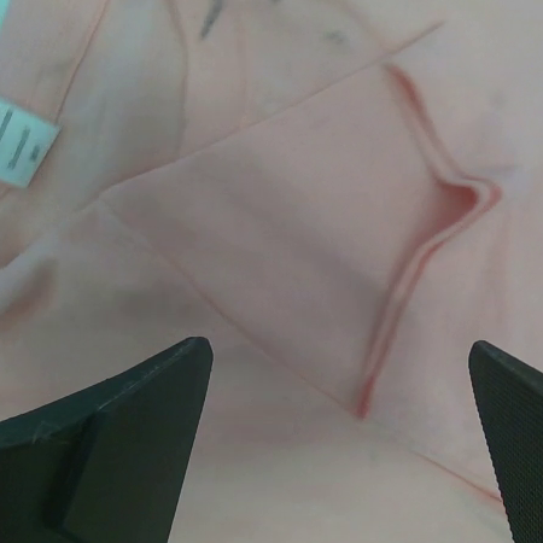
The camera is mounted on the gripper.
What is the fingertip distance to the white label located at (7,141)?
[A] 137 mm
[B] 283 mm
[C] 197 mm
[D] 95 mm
A
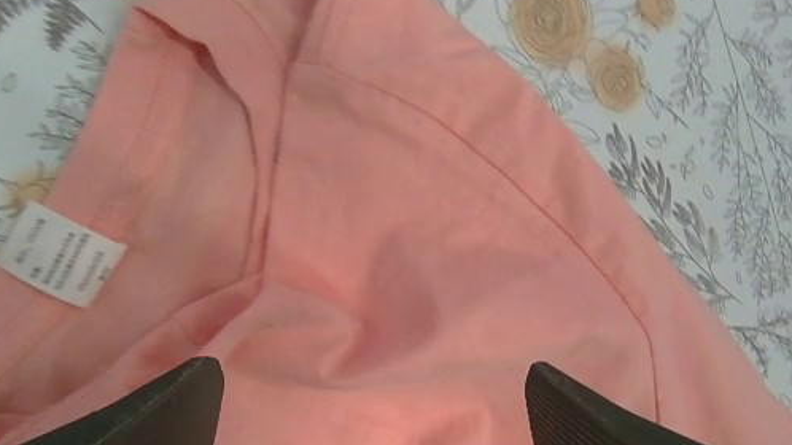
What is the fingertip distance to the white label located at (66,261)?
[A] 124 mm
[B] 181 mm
A
